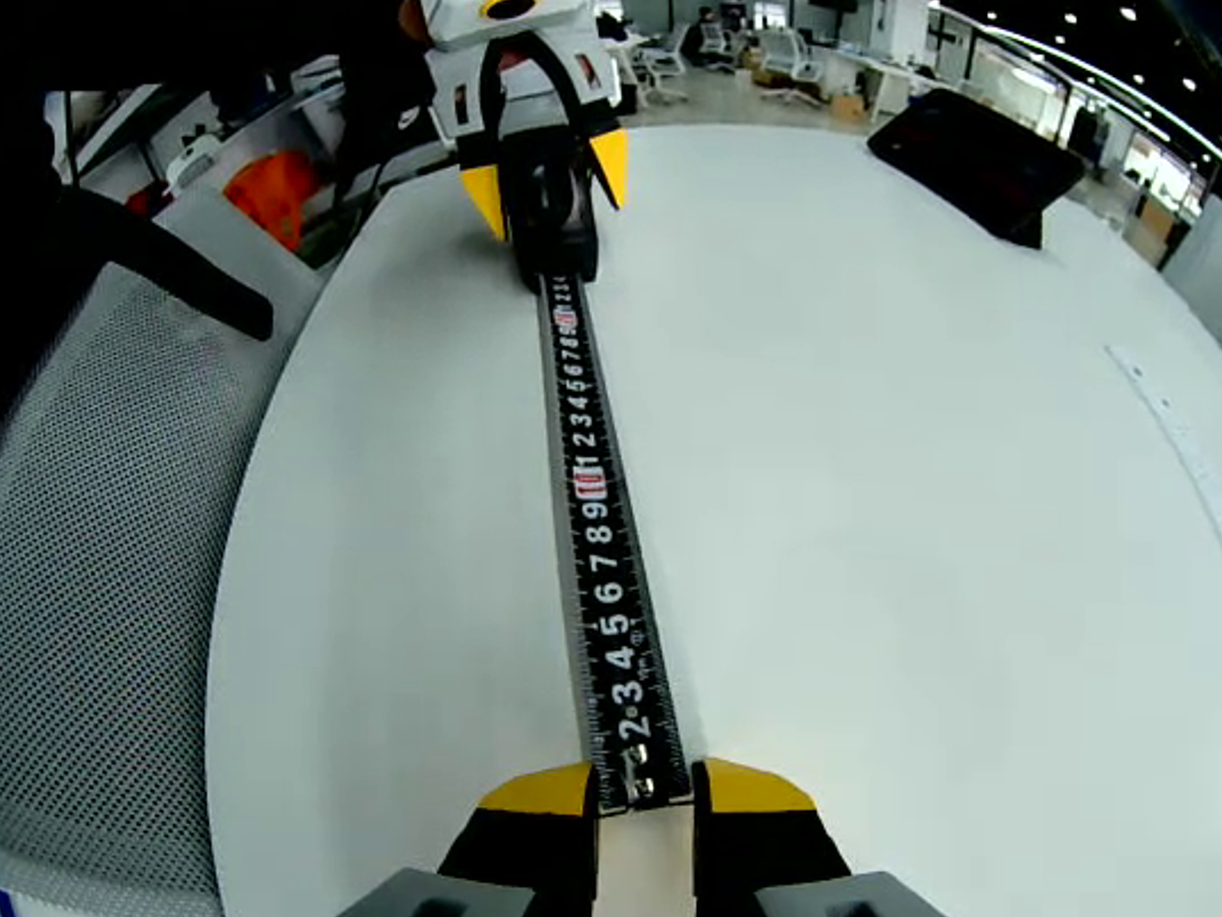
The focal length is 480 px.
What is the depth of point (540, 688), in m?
0.14
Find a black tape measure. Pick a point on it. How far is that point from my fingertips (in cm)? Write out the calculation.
Where the fingertips would meet: at (661, 746), depth ≈ 12.5 cm
Black tape measure: at (633, 740), depth ≈ 11.7 cm
Forward = object depth - fingertip depth = 11.7 - 12.5 = -0.8 cm
Right of the fingertips ≈ -0.8 cm
Down from the fingertips ≈ -0.6 cm
Distance = √(forward² + right² + down²) = √((-0.8)² + (-0.8)² + (-0.6)²) = 1.3 cm
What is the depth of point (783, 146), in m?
0.37
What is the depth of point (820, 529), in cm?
16.2
